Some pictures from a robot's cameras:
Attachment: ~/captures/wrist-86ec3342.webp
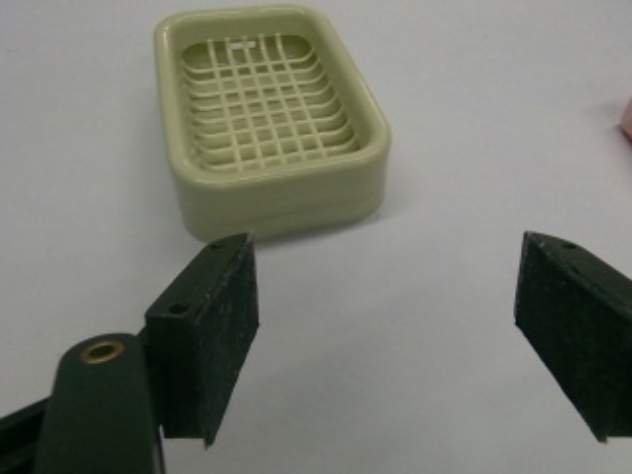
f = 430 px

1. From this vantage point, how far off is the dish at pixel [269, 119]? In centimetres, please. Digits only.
19.2
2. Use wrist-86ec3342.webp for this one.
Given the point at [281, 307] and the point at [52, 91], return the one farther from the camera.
point at [52, 91]
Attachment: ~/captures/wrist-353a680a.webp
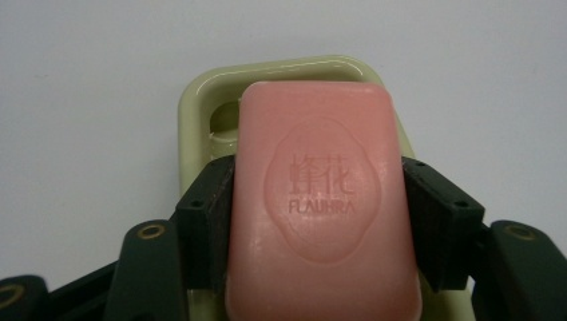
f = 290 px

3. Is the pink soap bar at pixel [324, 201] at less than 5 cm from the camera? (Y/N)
N
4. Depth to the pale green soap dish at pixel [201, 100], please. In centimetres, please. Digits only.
11.7
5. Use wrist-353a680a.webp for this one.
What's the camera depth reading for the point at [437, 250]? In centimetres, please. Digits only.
7.4
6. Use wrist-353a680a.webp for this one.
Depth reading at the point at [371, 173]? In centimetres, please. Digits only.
8.2
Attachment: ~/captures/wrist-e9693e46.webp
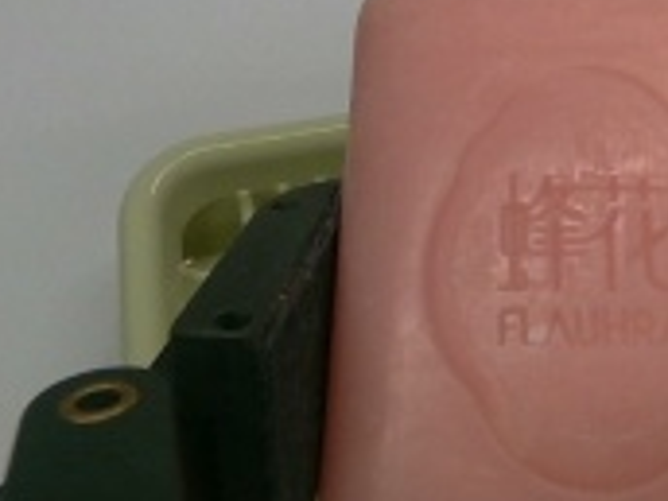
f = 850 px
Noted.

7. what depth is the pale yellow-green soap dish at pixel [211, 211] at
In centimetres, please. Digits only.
19.5
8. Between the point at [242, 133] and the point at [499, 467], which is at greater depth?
point at [242, 133]
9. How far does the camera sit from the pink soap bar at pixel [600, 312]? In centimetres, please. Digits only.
7.7
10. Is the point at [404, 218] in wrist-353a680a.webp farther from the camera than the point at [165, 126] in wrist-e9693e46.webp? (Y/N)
N
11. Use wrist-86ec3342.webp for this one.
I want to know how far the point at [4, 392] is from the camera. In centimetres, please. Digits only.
13.7
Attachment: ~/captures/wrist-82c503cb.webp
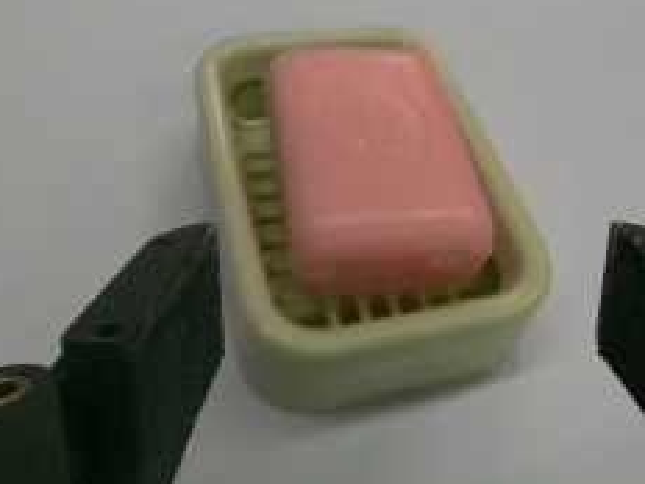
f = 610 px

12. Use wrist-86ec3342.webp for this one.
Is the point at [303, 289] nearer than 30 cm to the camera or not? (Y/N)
Y
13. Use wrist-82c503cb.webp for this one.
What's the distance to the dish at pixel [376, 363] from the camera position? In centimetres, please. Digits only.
15.0
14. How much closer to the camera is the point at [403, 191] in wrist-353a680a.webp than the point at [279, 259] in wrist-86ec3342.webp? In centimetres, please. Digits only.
8.4
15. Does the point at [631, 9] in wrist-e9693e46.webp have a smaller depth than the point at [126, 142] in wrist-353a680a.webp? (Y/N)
Y
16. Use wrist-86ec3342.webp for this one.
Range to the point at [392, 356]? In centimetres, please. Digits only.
14.5
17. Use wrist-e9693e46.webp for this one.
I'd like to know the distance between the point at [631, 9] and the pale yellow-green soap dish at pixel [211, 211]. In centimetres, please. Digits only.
12.6
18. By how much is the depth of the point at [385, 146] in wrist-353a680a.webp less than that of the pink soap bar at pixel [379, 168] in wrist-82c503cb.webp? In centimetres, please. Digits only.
7.3
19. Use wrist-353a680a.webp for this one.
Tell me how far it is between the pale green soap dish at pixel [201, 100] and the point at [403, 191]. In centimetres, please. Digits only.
8.2
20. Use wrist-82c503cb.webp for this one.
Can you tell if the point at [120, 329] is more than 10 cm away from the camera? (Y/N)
N
